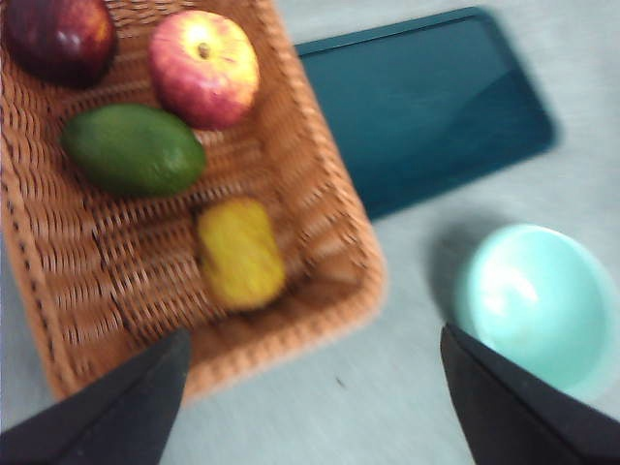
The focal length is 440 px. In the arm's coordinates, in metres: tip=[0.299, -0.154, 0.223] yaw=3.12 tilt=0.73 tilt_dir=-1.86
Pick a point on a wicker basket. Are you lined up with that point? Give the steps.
Wicker basket: at (329, 301)
Going straight down, the gripper lands at: (264, 364)
Offset right in the picture ≈ 0.040 m
Offset up in the picture ≈ 0.038 m
Picture right, in the arm's axes = (cos(yaw), sin(yaw)) = (cos(3.12), sin(3.12)) = (-1.000, 0.022)
Picture up, in the arm's axes = (-sin(yaw), cos(yaw)) = (-0.022, -1.000)
Move = offset right · picture right + offset up · picture up = 0.040 · (-1.000, 0.022) + 0.038 · (-0.022, -1.000) = (-0.041, -0.037) m
Target = tip + move = (0.299, -0.154) + (-0.041, -0.037) = (0.258, -0.191) m
Distance to move = √((-0.041)² + (-0.037)²) = 0.055 m
Lined up (within 0.02 m)? 0.055 ≥ 0.02, so no
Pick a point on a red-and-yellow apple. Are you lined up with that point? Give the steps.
Red-and-yellow apple: at (204, 68)
Going straight down, the gripper lands at: (264, 364)
Offset right in the picture ≈ -0.046 m
Offset up in the picture ≈ 0.170 m
Picture right, in the arm's axes = (cos(yaw), sin(yaw)) = (cos(3.12), sin(3.12)) = (-1.000, 0.022)
Picture up, in the arm's axes = (-sin(yaw), cos(yaw)) = (-0.022, -1.000)
Move = offset right · picture right + offset up · picture up = -0.046 · (-1.000, 0.022) + 0.170 · (-0.022, -1.000) = (0.042, -0.171) m
Target = tip + move = (0.299, -0.154) + (0.042, -0.171) = (0.341, -0.325) m
Distance to move = √(0.042² + (-0.171)²) = 0.176 m
Lined up (within 0.02 m)? 0.176 ≥ 0.02, so no
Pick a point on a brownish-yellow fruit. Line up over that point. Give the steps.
Brownish-yellow fruit: at (240, 254)
Going straight down, the gripper lands at: (264, 364)
Offset right in the picture ≈ -0.016 m
Offset up in the picture ≈ 0.066 m
Picture right, in the arm's axes = (cos(yaw), sin(yaw)) = (cos(3.12), sin(3.12)) = (-1.000, 0.022)
Picture up, in the arm's axes = (-sin(yaw), cos(yaw)) = (-0.022, -1.000)
Move = offset right · picture right + offset up · picture up = -0.016 · (-1.000, 0.022) + 0.066 · (-0.022, -1.000) = (0.015, -0.066) m
Target = tip + move = (0.299, -0.154) + (0.015, -0.066) = (0.314, -0.220) m
Distance to move = √(0.015² + (-0.066)²) = 0.068 m
Lined up to begin with (within 0.02 m)? 0.068 ≥ 0.02, so no
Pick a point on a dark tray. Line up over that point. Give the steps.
Dark tray: at (426, 108)
Going straight down, the gripper lands at: (264, 364)
Offset right in the picture ≈ 0.141 m
Offset up in the picture ≈ 0.223 m
Picture right, in the arm's axes = (cos(yaw), sin(yaw)) = (cos(3.12), sin(3.12)) = (-1.000, 0.022)
Picture up, in the arm's axes = (-sin(yaw), cos(yaw)) = (-0.022, -1.000)
Move = offset right · picture right + offset up · picture up = 0.141 · (-1.000, 0.022) + 0.223 · (-0.022, -1.000) = (-0.146, -0.220) m
Target = tip + move = (0.299, -0.154) + (-0.146, -0.220) = (0.153, -0.374) m
Distance to move = √((-0.146)² + (-0.220)²) = 0.264 m
Lined up to begin with (within 0.02 m)? 0.264 ≥ 0.02, so no
